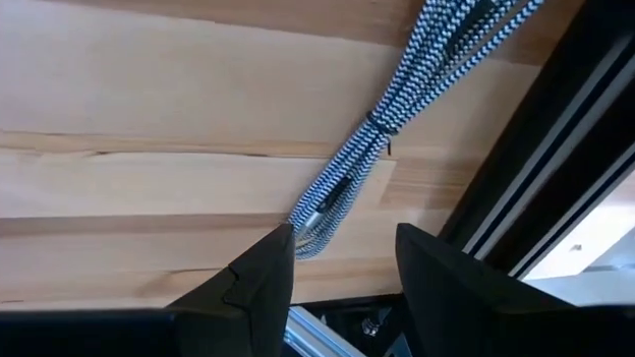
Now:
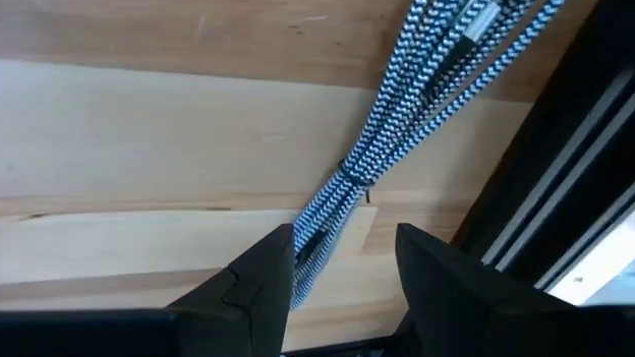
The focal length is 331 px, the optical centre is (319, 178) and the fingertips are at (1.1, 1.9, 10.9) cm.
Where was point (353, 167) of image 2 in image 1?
[380, 116]
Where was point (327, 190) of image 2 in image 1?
[355, 139]
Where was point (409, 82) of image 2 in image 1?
[434, 38]
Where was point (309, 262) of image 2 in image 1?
[331, 213]
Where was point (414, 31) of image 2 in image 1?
out of view
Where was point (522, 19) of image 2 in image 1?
out of view
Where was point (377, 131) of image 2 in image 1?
[403, 83]
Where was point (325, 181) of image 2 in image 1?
[353, 131]
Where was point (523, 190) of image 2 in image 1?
[525, 153]
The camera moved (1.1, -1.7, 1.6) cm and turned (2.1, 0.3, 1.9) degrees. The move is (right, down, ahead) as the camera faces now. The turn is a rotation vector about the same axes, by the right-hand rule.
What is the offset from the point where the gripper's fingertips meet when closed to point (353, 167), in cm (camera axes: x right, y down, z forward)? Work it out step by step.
Same point in image 1: (380, 116)
Lens distortion: small
Corrected for the turn = (380, 116) rotated by (-2.1, -0.3, -1.9) degrees = (376, 127)
Disparity in y = 127 - 167 = -40 px
Pixels from centre = 127 - 178 = -51 px
Depth = (focal length * move down - pixels from centre * move ahead) / disparity = (331 * (-1.7) - (-51) * 1.6) / (-40) = (-562.7 - (-81.6)) / (-40) = -481.1 / (-40) = 12.0 cm
Right of the camera = (x - centre x) * depth / focal length = (353 - 319) * 12.0 / 331 = 1.2 cm
Down from the camera = (y - centre y) * depth / focal length = (167 - 178) * 12.0 / 331 = -0.4 cm
Offset = (right, down, depth) - fingertips = (1.2, -0.4, 12.0) - (1.1, 1.9, 10.9) = (0.1, -2.3, 1.1) cm
Would the fingertips close on that exact spot? no
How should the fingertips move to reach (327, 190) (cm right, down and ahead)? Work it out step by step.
Same point in image 1: (355, 139)
Lens distortion: small
Corrected for the turn = (355, 139) rotated by (-2.1, -0.3, -1.9) degrees = (352, 150)
Disparity in y = 150 - 190 = -40 px
Pixels from centre = 150 - 178 = -28 px
Depth = (focal length * move down - pixels from centre * move ahead) / disparity = (331 * (-1.7) - (-28) * 1.6) / (-40) = (-562.7 - (-44.8)) / (-40) = -517.9 / (-40) = 12.9 cm
Right of the camera = (x - centre x) * depth / focal length = (327 - 319) * 12.9 / 331 = 0.3 cm
Down from the camera = (y - centre y) * depth / focal length = (190 - 178) * 12.9 / 331 = 0.5 cm
Offset = (right, down, depth) - fingertips = (0.3, 0.5, 12.9) - (1.1, 1.9, 10.9) = (-0.8, -1.4, 2.0) cm
Would the fingertips close on that exact spot? no
